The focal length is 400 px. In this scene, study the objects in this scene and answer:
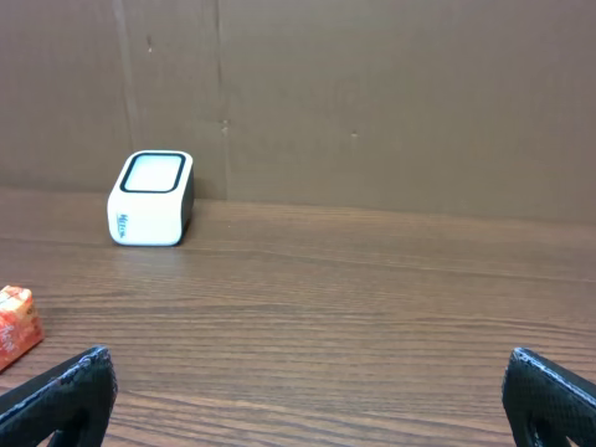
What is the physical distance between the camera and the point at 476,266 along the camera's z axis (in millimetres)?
488

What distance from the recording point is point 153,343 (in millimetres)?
358

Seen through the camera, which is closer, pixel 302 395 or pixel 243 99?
pixel 302 395

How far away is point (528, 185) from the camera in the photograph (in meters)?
0.598

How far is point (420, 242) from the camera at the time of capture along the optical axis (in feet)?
1.766

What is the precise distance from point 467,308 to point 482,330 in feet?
0.109

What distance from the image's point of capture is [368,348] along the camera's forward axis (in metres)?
0.358

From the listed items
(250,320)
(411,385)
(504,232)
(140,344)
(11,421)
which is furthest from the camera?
(504,232)

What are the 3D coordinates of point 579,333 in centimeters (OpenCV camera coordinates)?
(27.2, 10.6, 38.0)

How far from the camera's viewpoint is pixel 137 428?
0.927 ft

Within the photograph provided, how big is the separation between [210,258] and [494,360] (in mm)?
321

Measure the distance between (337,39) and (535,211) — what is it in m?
0.399

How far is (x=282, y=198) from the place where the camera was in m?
0.649

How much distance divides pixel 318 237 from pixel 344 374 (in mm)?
240

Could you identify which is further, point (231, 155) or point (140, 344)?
point (231, 155)

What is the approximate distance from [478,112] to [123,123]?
20.74 inches

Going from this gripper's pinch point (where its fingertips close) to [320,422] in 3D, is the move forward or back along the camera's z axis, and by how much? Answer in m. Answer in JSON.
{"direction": "forward", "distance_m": 0.195}

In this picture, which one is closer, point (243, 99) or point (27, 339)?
point (27, 339)

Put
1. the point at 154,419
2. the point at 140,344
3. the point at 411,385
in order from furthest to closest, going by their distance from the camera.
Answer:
the point at 140,344 > the point at 411,385 > the point at 154,419

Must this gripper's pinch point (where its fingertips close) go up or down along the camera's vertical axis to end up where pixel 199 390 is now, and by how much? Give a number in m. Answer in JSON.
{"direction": "down", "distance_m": 0.095}

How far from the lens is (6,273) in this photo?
1.474 feet

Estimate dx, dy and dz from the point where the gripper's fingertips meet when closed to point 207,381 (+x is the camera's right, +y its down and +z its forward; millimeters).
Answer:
(-73, 91, 226)

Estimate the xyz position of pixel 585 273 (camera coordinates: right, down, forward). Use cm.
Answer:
(34.9, 6.1, 47.7)

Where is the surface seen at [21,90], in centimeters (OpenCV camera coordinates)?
(-42.0, -20.3, 61.7)

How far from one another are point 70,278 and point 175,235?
0.405ft

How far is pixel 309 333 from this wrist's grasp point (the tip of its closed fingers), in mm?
287

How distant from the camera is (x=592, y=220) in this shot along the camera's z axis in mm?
611
